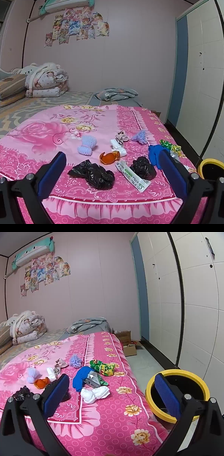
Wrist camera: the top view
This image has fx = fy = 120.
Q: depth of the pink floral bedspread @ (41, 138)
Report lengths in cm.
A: The pink floral bedspread @ (41, 138) sits about 44.6 cm away.
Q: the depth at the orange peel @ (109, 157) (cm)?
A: 36.7 cm, roughly.
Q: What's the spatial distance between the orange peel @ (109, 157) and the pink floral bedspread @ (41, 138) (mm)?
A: They're about 325 mm apart.
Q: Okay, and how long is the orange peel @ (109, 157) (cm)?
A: Around 6.9 cm long.
